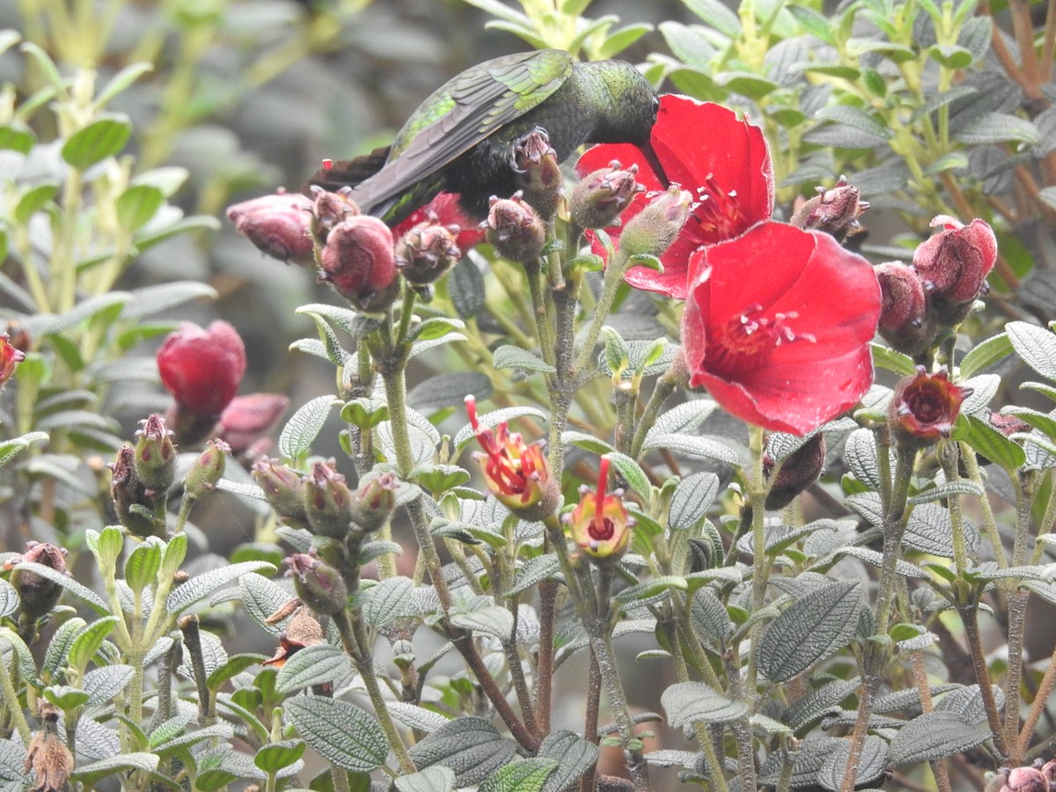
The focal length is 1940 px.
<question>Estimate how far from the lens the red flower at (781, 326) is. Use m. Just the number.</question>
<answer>0.434</answer>
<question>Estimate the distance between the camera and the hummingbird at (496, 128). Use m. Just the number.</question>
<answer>0.520</answer>
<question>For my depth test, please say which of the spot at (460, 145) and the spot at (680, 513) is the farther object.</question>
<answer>spot at (460, 145)</answer>
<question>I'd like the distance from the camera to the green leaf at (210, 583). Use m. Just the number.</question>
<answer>0.433</answer>
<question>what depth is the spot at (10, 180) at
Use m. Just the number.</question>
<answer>0.654</answer>
